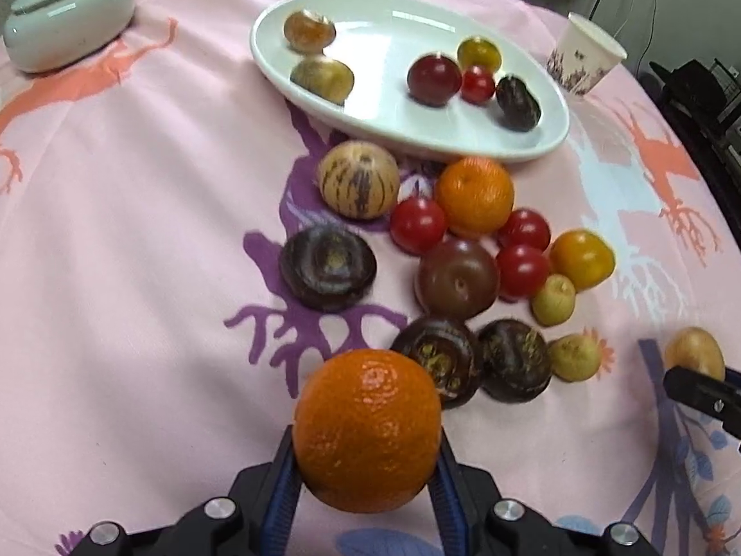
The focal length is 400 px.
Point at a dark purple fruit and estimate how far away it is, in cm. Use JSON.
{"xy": [329, 267], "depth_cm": 17.1}
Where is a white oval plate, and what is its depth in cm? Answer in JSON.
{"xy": [386, 31], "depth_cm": 28.5}
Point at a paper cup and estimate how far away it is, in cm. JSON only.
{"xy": [585, 54], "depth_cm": 26.3}
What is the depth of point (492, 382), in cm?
17.4
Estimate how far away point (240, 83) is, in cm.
22.8
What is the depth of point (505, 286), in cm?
19.5
